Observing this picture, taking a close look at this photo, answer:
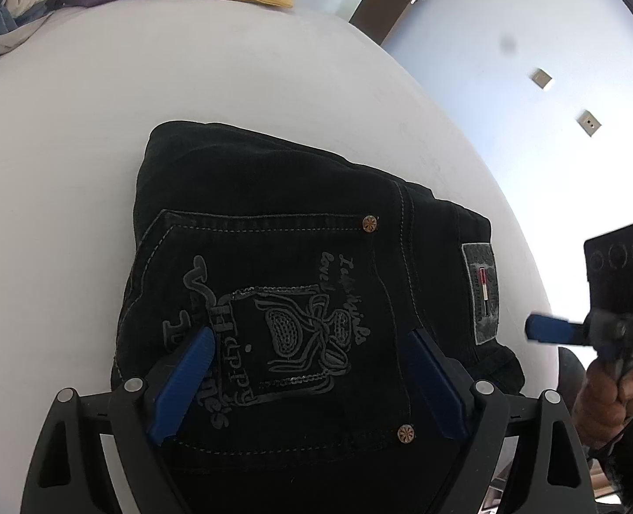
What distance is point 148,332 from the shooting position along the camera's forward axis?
90 millimetres

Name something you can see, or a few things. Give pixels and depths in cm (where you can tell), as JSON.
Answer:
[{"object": "black pants", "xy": [282, 255], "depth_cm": 12.5}, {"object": "white bed", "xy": [54, 151]}]

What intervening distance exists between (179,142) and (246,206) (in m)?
0.062

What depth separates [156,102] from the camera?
0.176 metres

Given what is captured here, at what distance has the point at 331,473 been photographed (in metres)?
0.096

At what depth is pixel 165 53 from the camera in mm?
221

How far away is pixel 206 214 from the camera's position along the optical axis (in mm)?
117

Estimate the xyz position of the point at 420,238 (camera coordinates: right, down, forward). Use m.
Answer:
(0.067, -0.012, 0.167)

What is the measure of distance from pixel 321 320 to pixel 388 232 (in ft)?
0.227

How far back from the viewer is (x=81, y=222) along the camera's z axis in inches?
4.31

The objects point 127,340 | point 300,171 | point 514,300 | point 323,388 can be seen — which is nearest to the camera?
point 127,340

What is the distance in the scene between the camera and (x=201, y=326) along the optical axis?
0.099 meters

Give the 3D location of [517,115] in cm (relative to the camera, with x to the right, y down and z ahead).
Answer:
(103.1, -73.3, 97.1)

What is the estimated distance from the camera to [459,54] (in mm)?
1180

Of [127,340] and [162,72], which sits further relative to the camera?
[162,72]

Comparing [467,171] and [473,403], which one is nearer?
[473,403]

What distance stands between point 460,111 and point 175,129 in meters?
1.657

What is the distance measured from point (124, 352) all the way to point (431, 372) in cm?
11.9
